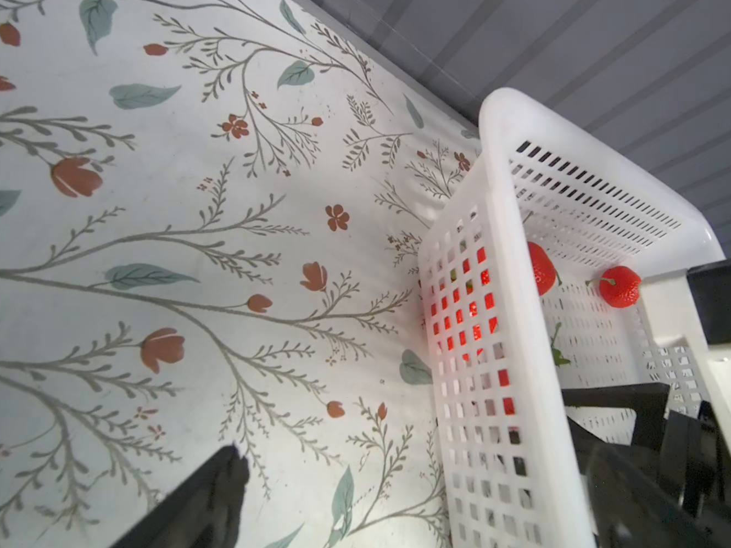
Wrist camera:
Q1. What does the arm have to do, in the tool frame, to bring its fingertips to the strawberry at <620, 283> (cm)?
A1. Right: 20.4 centimetres, then down: 10.0 centimetres, then forward: 25.0 centimetres.

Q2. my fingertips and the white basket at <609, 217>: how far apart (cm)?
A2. 26.7 centimetres.

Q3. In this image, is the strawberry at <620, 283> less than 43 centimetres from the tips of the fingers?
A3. Yes.

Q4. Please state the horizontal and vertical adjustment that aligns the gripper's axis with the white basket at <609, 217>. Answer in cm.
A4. Right: 15.7 centimetres, then down: 2.1 centimetres.

